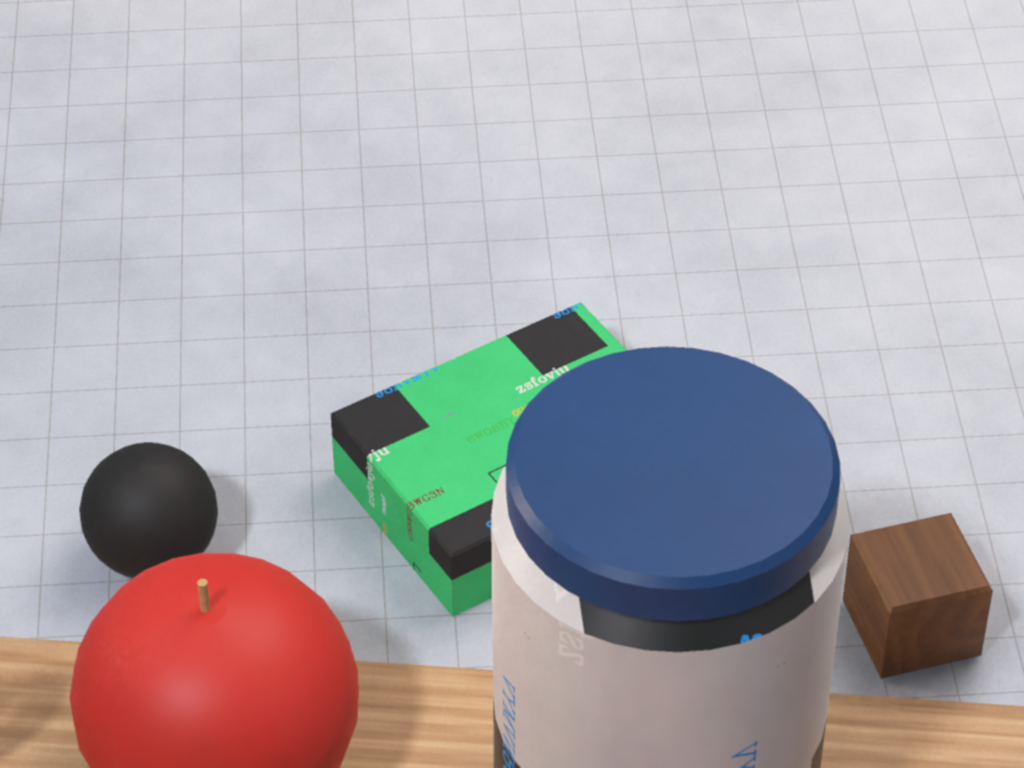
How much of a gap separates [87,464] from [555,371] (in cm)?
14.5

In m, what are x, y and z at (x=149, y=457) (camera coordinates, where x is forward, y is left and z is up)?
(0.824, 0.103, -0.021)

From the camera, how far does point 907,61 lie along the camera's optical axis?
1015 mm

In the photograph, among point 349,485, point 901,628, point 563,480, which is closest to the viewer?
point 563,480

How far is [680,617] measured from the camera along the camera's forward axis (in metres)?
0.66

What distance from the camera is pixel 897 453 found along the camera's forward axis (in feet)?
2.89

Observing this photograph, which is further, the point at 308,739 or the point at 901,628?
the point at 901,628

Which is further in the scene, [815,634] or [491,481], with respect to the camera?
[491,481]

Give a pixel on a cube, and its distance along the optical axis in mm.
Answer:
(916,595), 799 mm

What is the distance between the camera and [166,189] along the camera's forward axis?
96.7cm

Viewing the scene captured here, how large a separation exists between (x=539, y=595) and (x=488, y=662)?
150 mm

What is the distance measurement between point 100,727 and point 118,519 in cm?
9.2

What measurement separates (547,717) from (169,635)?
0.342ft

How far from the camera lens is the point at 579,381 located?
0.70m

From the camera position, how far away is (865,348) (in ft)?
2.99

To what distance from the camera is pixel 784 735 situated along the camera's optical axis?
0.70 meters

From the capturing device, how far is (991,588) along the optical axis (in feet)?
2.63

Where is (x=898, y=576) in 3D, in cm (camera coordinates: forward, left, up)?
(80.4, -10.7, -5.4)

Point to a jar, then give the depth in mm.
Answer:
(666, 569), 656 mm
